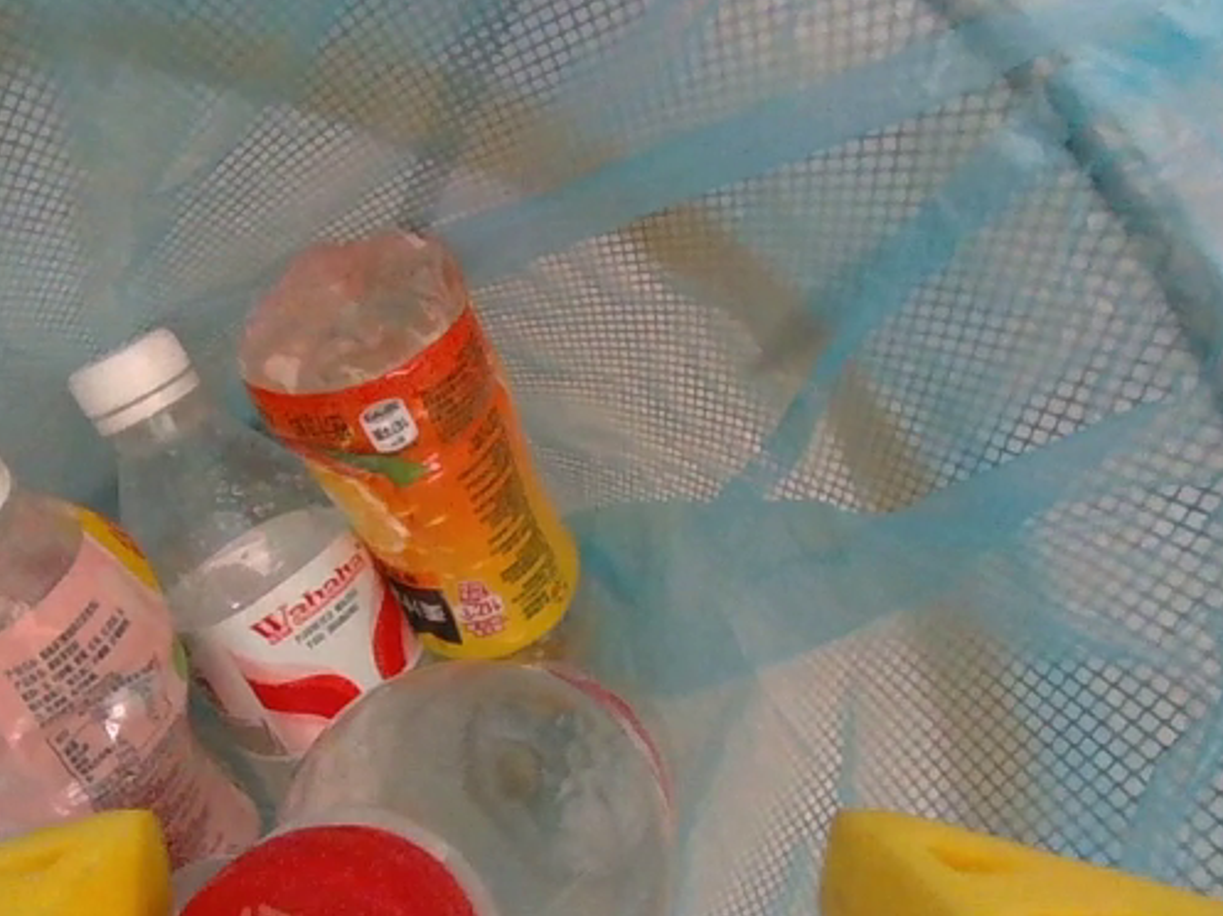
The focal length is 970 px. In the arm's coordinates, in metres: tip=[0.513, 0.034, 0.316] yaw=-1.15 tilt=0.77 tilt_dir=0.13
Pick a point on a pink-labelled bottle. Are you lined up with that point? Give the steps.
Pink-labelled bottle: pixel (18, 663)
Spot straight below the gripper: (470, 853)
Error right in the picture: about -0.068 m
Error up in the picture: about 0.031 m
Picture right, in the arm's axes = (cos(yaw), sin(yaw)) = (cos(-1.15), sin(-1.15)) = (0.408, -0.913)
Picture up, in the arm's axes = (-sin(yaw), cos(yaw)) = (0.913, 0.408)
Move = error right * picture right + error up * picture up = -0.068 * (0.408, -0.913) + 0.031 * (0.913, 0.408) = (0.001, 0.075) m
Target = tip + move = (0.513, 0.034) + (0.001, 0.075) = (0.514, 0.109) m
Length of the move = sqrt(0.001^2 + 0.075^2) = 0.075 m
Lined up (within 0.02 m)? 0.075 >= 0.02, so no
